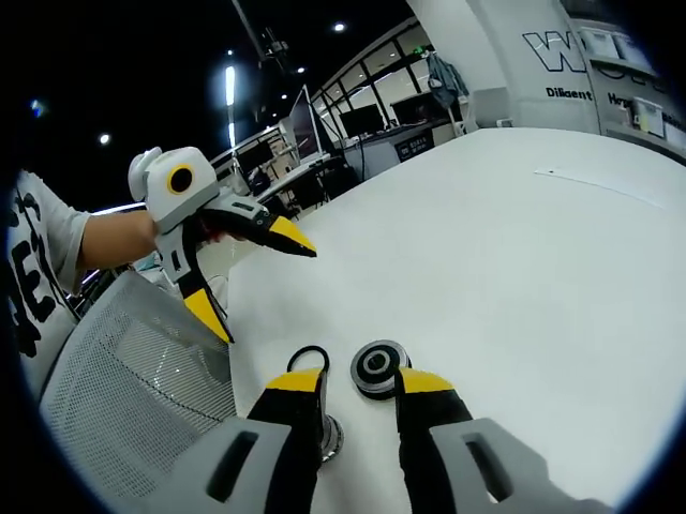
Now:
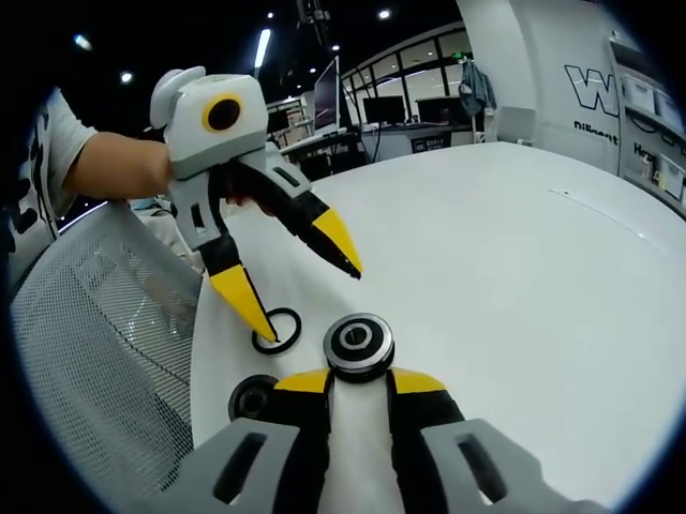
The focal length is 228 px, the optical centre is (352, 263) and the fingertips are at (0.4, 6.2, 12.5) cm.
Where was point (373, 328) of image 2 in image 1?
[390, 353]
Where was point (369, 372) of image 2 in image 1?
[391, 389]
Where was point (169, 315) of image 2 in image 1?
[205, 367]
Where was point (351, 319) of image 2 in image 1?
[371, 347]
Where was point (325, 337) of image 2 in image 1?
[351, 366]
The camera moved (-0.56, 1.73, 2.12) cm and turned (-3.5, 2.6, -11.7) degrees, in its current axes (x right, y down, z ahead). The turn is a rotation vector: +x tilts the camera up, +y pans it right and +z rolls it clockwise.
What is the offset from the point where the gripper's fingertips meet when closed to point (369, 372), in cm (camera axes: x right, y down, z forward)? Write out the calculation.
In image 1: (391, 389)
Lens distortion: too large to triangulate
Depth ≈ 11.7 cm
Right of the camera ≈ 0.9 cm
Down from the camera ≈ 6.1 cm
Offset = (right, down, depth) - fingertips = (0.9, 6.1, 11.7) - (0.4, 6.2, 12.5) = (0.5, -0.1, -0.8) cm
Would closing now pinch that exact spot? yes
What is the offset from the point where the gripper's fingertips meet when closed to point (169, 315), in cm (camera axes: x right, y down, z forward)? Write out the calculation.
In image 1: (205, 367)
Lens distortion: too large to triangulate
Depth ≈ 19.1 cm
Right of the camera ≈ -20.7 cm
Down from the camera ≈ 5.9 cm
Offset = (right, down, depth) - fingertips = (-20.7, 5.9, 19.1) - (0.4, 6.2, 12.5) = (-21.1, -0.3, 6.6) cm
Would closing now pinch that exact spot? no
